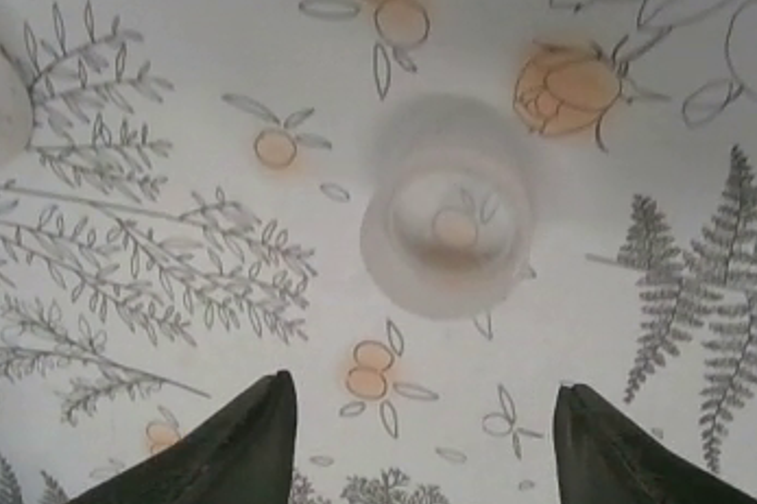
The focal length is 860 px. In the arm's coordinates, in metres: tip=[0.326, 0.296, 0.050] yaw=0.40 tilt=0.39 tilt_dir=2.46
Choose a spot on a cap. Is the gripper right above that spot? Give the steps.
Cap: at (448, 212)
Going straight down, the gripper lands at: (457, 288)
Error right in the image ≈ -0.002 m
Error up in the image ≈ 0.018 m
Image right, in the arm's axes = (cos(yaw), sin(yaw)) = (cos(0.40), sin(0.40)) = (0.921, 0.389)
Image up, in the arm's axes = (-sin(yaw), cos(yaw)) = (-0.389, 0.921)
Move = error right × image right + error up × image up = -0.002 × (0.921, 0.389) + 0.018 × (-0.389, 0.921) = (-0.009, 0.016) m
Goal = tip + move = (0.326, 0.296) + (-0.009, 0.016) = (0.317, 0.312) m
Length of the move = √((-0.009)² + 0.016²) = 0.018 m
Lined up (within 0.02 m)? 0.018 < 0.02, so yes
